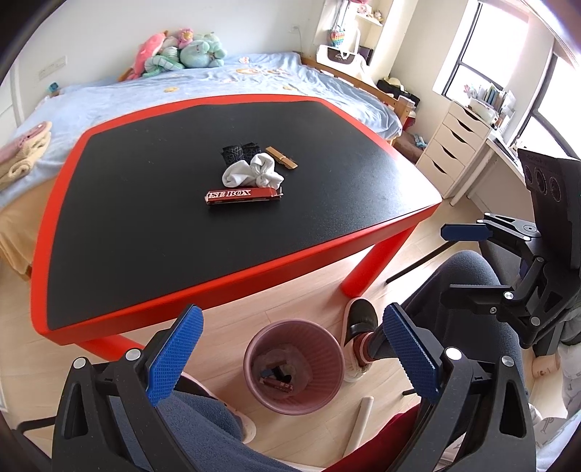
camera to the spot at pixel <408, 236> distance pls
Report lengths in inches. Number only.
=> 19.5
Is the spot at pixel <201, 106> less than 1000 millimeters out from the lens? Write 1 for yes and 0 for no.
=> 1
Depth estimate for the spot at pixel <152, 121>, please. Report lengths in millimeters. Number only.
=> 358
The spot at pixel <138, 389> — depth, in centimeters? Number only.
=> 4.7
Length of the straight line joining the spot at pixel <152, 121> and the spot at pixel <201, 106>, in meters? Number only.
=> 0.127
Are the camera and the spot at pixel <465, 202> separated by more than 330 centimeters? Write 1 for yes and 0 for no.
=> 0
